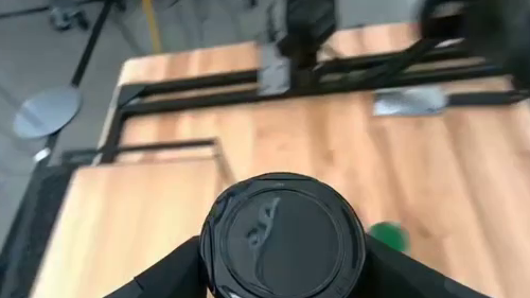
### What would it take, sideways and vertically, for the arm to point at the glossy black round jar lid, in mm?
2mm to the left, 12mm up

